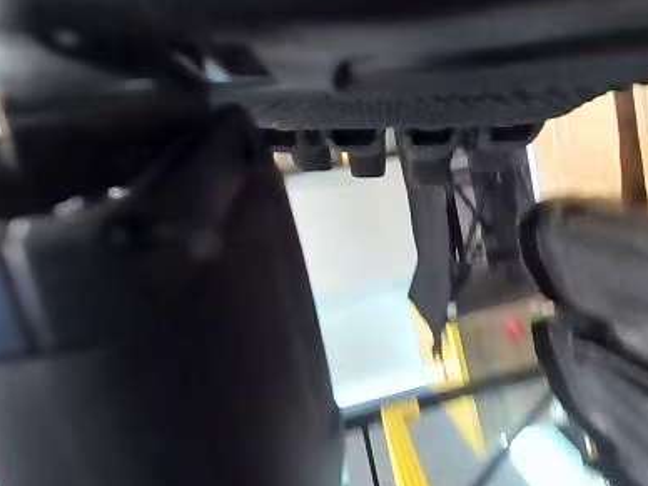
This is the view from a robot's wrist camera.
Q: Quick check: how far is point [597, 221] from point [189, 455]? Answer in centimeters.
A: Around 48.7 centimeters.
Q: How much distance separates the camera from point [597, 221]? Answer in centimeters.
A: Around 46.1 centimeters.
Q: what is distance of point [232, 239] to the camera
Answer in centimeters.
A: Around 6.2 centimeters.
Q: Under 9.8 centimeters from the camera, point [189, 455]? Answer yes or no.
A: Yes.
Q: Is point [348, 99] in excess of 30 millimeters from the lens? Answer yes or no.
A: Yes.
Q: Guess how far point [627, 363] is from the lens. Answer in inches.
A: Around 18.1 inches.
